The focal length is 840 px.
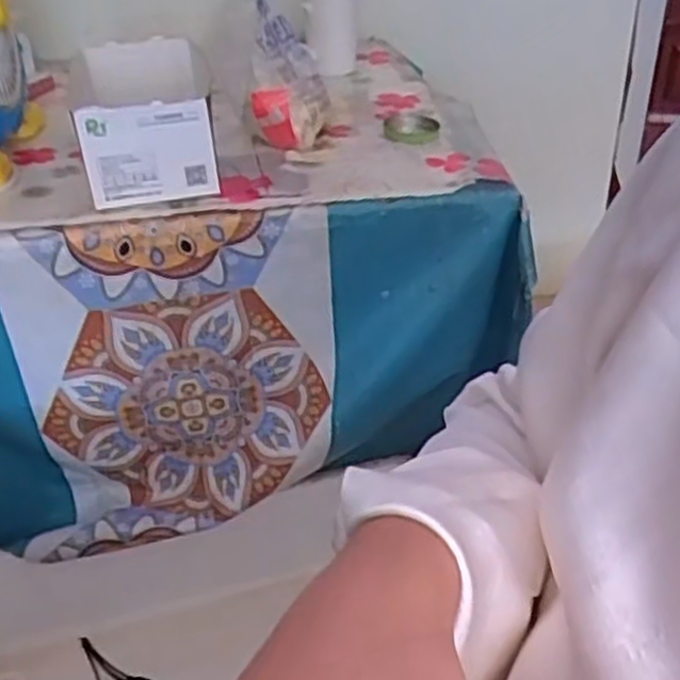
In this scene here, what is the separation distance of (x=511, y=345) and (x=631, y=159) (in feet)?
3.188

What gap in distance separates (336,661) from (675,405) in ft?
0.408

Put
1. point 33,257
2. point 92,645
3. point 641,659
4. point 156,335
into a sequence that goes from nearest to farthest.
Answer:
point 641,659 → point 33,257 → point 156,335 → point 92,645

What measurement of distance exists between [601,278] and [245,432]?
0.689 meters

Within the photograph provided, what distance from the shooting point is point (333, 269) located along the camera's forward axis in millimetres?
865

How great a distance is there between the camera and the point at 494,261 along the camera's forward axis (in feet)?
2.907

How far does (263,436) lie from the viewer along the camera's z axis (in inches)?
36.71

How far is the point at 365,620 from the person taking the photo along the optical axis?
238 millimetres

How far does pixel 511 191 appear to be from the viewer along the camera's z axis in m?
0.868

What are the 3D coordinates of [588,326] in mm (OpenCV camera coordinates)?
(90, -5, 301)

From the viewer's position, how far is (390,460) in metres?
1.081

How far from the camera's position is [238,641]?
102.3 centimetres

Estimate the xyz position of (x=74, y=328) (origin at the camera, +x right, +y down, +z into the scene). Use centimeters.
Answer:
(-26.1, -1.1, 83.3)

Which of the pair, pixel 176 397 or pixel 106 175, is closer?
pixel 106 175

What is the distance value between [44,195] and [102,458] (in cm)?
29.0

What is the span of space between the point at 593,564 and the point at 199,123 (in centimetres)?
64.0

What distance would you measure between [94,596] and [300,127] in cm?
58.9

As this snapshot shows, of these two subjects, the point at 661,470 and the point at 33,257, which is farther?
the point at 33,257

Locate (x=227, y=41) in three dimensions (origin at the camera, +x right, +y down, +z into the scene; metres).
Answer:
(-0.132, -0.351, 1.002)

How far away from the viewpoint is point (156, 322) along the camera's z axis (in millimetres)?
852

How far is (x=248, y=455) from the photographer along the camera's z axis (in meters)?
0.941

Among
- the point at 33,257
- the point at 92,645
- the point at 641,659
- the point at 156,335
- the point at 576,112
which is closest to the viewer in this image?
the point at 641,659
